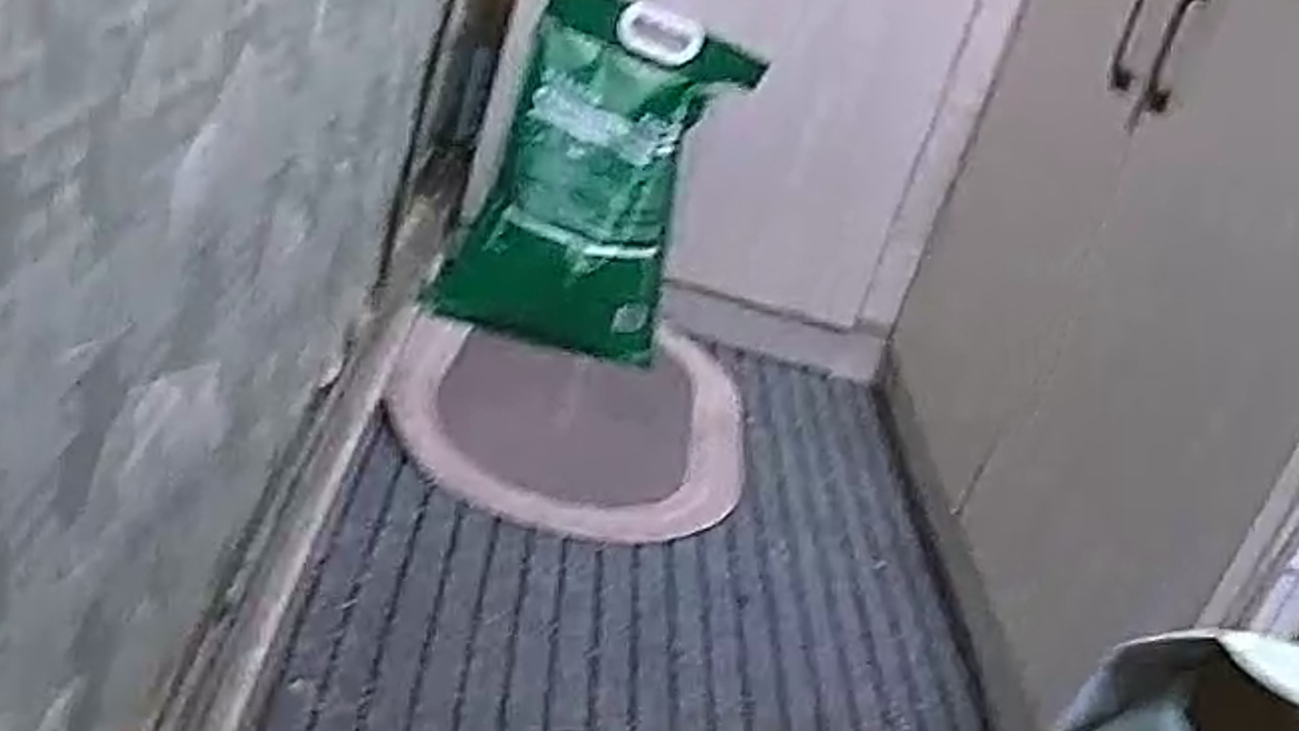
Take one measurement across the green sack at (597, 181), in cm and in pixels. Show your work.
Physical span ≈ 41.8 cm
Opposite edges: (534, 338), (666, 12)
Apparent span = √((666 − 534)² + (338 − 12)²) = 352 px
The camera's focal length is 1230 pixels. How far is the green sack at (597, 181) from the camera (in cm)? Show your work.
Distance = focal length × physical span ÷ apparent span = 1230 × 41.8 ÷ 352 = 146.1 cm
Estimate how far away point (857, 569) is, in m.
1.228
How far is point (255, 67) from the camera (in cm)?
46.8
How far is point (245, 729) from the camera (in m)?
0.760
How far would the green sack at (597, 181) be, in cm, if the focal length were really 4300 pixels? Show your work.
Distance = focal length × physical span ÷ apparent span = 4300 × 41.8 ÷ 352 = 510.6 cm
